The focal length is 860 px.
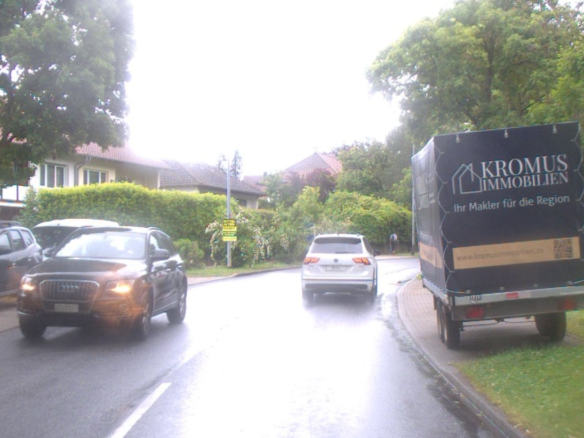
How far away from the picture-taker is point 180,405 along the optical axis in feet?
26.1

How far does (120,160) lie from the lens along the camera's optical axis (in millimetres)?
51162

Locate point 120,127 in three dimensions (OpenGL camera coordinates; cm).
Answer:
(-455, 231, -2294)

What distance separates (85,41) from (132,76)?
227cm

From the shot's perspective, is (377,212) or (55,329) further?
(377,212)

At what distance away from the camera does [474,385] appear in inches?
353

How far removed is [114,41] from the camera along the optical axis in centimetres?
2197

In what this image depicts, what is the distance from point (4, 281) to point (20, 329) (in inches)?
105

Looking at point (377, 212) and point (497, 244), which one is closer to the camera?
point (497, 244)

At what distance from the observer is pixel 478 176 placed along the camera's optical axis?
35.8ft

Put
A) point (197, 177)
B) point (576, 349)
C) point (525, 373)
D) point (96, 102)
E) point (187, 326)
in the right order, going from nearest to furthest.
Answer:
point (525, 373) → point (576, 349) → point (187, 326) → point (96, 102) → point (197, 177)

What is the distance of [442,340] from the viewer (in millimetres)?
13207

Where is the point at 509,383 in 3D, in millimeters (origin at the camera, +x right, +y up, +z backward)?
(2197, -1586, -8681)

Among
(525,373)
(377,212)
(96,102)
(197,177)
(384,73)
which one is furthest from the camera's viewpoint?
(197,177)

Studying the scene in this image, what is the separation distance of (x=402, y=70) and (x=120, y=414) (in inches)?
953

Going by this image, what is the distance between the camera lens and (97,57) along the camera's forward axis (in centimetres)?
2097

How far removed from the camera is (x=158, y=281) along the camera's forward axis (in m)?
13.6

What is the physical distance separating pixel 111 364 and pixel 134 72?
13704 mm

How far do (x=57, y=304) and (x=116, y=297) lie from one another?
3.00 ft

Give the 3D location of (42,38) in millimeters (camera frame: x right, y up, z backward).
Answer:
(-5759, 3974, -19976)

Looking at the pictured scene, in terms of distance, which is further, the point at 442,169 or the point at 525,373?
the point at 442,169

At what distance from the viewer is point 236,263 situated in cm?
3742

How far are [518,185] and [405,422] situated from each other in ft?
14.5
